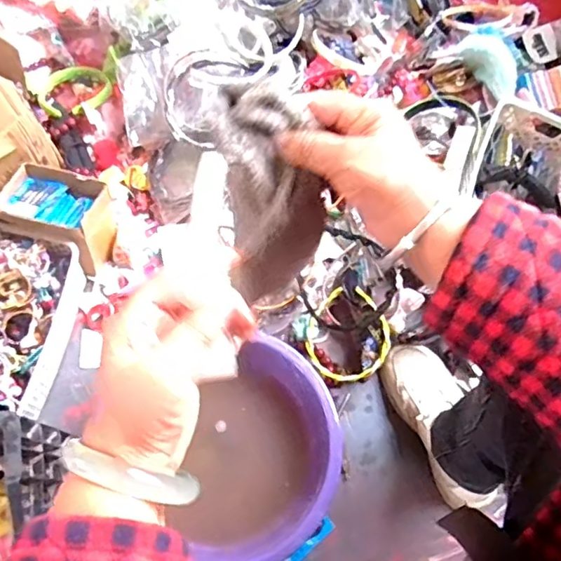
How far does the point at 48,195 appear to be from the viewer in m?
0.797

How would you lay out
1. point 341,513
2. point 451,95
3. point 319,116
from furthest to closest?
point 451,95 → point 341,513 → point 319,116

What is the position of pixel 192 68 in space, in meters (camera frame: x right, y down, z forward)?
(-0.134, -0.323, 0.838)

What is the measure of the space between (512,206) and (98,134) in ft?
2.521

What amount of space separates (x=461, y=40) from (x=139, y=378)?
2.918 feet

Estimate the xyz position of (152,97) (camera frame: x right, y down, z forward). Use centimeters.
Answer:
(-20.2, -28.8, 86.9)

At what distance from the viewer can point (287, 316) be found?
827 millimetres

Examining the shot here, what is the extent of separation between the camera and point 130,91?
87.7 cm

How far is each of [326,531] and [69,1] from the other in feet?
3.067

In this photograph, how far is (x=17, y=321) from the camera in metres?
0.731

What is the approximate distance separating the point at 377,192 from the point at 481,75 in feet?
2.413

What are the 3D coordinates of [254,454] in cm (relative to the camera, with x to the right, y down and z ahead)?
(-3.5, 23.3, 73.5)

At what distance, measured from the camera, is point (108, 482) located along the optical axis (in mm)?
269

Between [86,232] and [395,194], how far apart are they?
563 millimetres

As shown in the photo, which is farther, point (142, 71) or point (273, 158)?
point (142, 71)

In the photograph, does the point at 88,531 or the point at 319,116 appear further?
the point at 319,116

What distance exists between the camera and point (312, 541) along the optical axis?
72.8cm

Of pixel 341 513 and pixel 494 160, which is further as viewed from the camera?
pixel 494 160

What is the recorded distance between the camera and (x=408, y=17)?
966mm

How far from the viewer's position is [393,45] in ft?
3.255

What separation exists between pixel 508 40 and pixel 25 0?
32.78 inches

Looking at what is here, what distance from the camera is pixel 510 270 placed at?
11.57 inches

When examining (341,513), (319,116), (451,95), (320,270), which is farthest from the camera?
(451,95)
